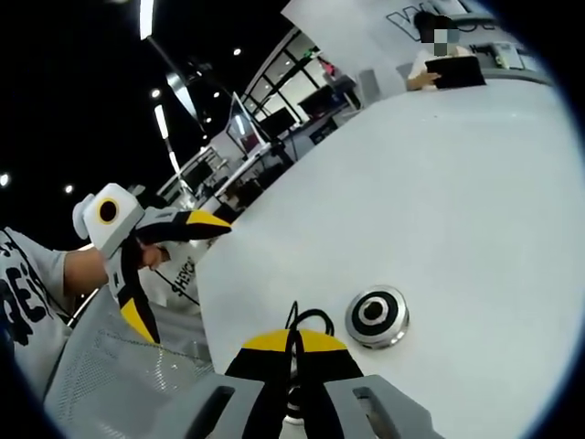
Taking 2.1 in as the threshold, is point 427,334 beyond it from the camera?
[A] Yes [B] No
[A]
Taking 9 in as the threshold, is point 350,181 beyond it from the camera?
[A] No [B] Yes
[B]
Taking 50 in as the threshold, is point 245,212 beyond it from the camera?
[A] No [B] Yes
[A]
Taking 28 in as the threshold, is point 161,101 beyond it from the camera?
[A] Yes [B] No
[A]
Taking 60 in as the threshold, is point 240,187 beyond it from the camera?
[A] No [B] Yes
[B]
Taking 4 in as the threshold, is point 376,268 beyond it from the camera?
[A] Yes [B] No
[A]
